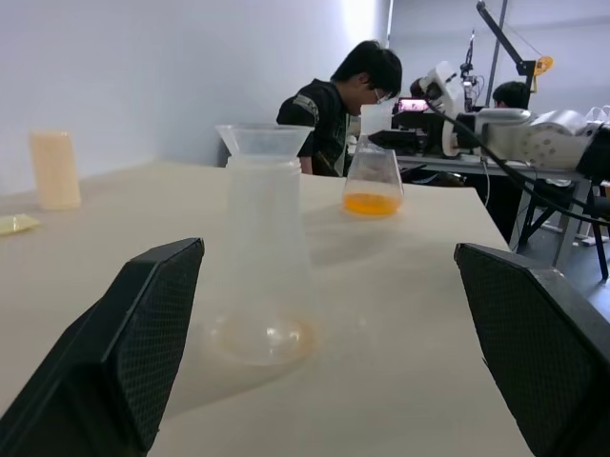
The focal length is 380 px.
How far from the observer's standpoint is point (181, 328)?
0.082 meters

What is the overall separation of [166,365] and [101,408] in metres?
0.016

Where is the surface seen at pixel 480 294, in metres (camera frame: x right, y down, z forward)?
(0.042, 0.016, 0.090)

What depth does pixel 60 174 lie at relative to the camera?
51.2 cm

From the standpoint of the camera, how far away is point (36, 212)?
48.1 cm

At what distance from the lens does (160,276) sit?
72 mm

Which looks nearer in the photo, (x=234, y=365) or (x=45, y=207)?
(x=234, y=365)

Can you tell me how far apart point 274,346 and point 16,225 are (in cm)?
37.3

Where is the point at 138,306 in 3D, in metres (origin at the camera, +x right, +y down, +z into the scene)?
(-0.028, 0.013, 0.064)

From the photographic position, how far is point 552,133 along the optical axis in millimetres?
393

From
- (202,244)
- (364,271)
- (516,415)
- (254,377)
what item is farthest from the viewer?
(364,271)

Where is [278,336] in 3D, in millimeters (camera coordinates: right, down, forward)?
(-17, 72, 251)

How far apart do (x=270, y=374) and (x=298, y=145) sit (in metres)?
0.136

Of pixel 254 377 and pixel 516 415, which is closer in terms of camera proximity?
pixel 516 415

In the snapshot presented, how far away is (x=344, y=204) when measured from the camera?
561mm

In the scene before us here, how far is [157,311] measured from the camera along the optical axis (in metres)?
0.070

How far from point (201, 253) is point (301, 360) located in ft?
0.499

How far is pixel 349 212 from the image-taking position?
0.556m

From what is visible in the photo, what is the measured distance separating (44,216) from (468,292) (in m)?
0.523

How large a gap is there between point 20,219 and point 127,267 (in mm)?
479

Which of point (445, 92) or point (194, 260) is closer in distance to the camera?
point (194, 260)

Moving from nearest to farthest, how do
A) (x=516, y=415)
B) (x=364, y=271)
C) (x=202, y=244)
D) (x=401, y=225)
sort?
(x=516, y=415) → (x=202, y=244) → (x=364, y=271) → (x=401, y=225)

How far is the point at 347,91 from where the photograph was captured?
113.0 centimetres
